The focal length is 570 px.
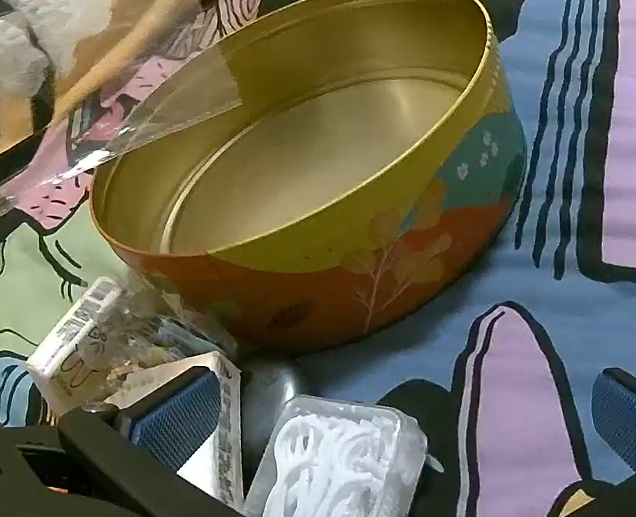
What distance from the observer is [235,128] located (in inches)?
19.17

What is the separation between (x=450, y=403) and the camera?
0.807ft

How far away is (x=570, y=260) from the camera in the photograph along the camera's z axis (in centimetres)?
27.1

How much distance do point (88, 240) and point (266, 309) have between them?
263mm

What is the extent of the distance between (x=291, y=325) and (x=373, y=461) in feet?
0.309

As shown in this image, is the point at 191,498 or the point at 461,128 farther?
the point at 461,128

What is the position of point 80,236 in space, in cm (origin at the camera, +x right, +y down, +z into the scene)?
(-21.3, -1.8, 48.2)

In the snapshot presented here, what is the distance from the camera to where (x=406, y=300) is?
288mm

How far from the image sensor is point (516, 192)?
313mm

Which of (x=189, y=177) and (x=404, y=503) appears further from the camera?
(x=189, y=177)

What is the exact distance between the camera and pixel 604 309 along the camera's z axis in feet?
0.803

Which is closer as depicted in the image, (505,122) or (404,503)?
(404,503)

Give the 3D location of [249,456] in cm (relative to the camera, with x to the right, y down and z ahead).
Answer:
(-3.4, 9.2, 25.7)

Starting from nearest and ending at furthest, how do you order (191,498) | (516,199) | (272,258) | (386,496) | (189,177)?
(191,498) → (386,496) → (272,258) → (516,199) → (189,177)

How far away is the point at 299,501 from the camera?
216mm

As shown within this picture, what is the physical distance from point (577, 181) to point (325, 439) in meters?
0.202

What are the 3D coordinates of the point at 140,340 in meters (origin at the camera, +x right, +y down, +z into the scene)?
(-0.095, 0.044, 0.294)

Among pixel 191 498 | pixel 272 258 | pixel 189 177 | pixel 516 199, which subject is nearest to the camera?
pixel 191 498

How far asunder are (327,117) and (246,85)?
7.8 cm

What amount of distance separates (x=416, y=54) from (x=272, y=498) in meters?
0.340

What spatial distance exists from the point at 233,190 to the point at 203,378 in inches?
13.44

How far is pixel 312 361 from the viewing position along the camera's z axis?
30.0 cm

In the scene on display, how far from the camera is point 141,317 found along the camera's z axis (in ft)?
1.001
